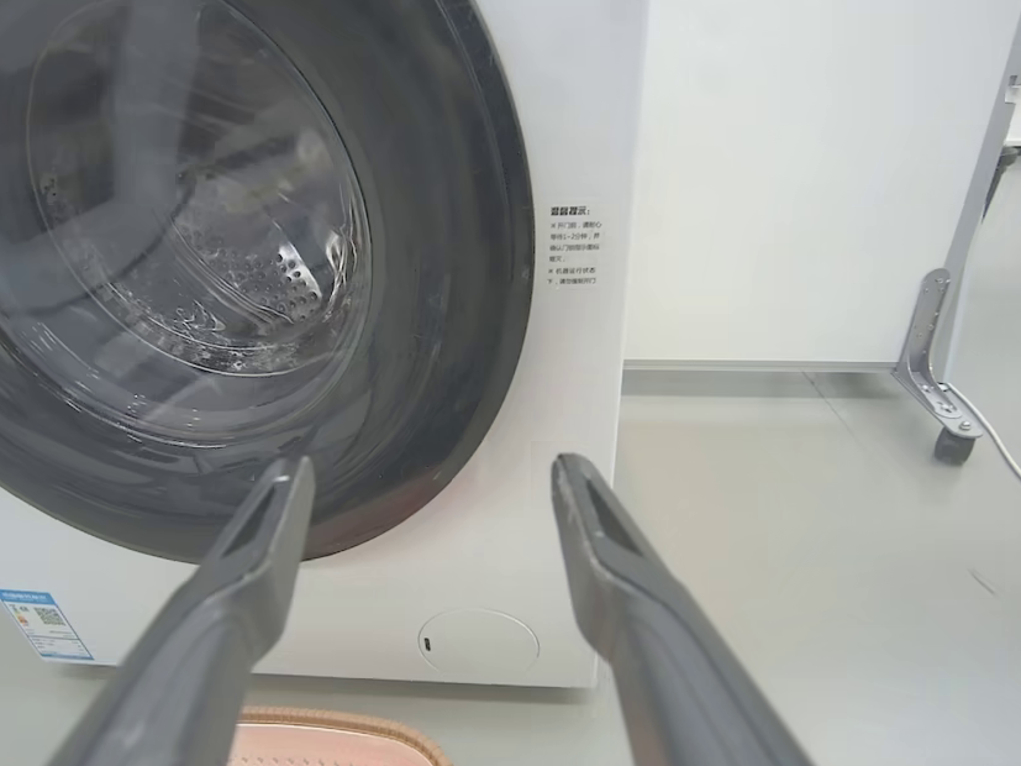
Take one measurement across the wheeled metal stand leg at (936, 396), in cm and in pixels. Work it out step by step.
Real size ≈ 26.7 cm
Opposite edges: (917, 303), (951, 463)
Apparent size = √((951 − 917)² + (463 − 303)²) = 164 px
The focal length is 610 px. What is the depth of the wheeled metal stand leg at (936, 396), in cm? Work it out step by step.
Distance from the camera = focal length × real size / apparent size = 610 × 26.7 / 164 = 99.3 cm
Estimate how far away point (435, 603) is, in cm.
56.7
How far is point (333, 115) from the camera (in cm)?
34.9
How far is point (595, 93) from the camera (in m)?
0.333
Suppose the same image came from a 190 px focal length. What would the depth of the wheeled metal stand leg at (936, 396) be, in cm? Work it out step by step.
Distance from the camera = focal length × real size / apparent size = 190 × 26.7 / 164 = 30.9 cm
